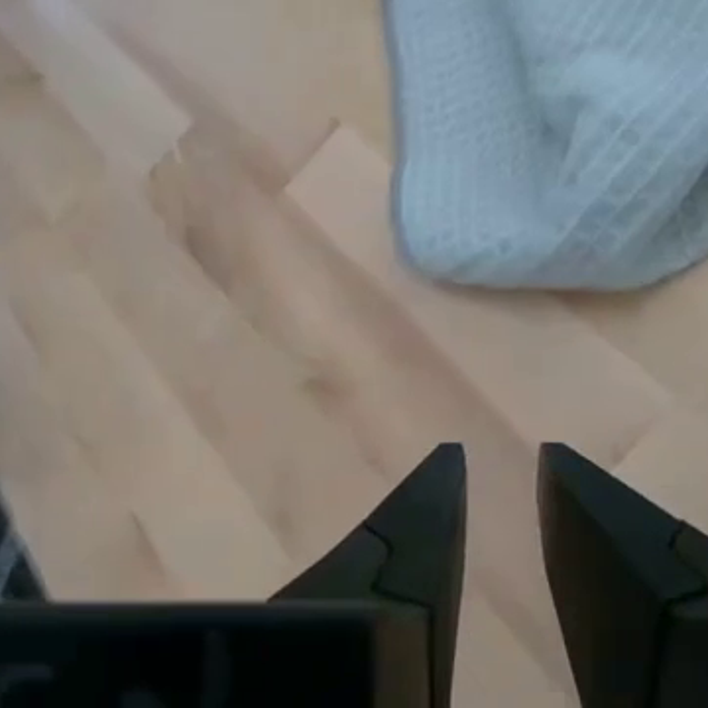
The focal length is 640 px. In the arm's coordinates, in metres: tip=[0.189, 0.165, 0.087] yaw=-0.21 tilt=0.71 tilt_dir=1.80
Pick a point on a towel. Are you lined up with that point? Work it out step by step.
Towel: pixel (622, 126)
Going straight down, the gripper lands at: (599, 499)
Gap right in the picture ≈ 0.018 m
Gap up in the picture ≈ 0.112 m
Picture right, in the arm's axes = (cos(yaw), sin(yaw)) = (cos(-0.21), sin(-0.21)) = (0.978, -0.208)
Picture up, in the arm's axes = (-sin(yaw), cos(yaw)) = (0.208, 0.978)
Move = gap right * picture right + gap up * picture up = 0.018 * (0.978, -0.208) + 0.112 * (0.208, 0.978) = (0.041, 0.106) m
Goal = tip + move = (0.189, 0.165) + (0.041, 0.106) = (0.230, 0.271) m
Length of the move = sqrt(0.041^2 + 0.106^2) = 0.114 m
Lined up (within 0.02 m)? 0.114 >= 0.02, so no
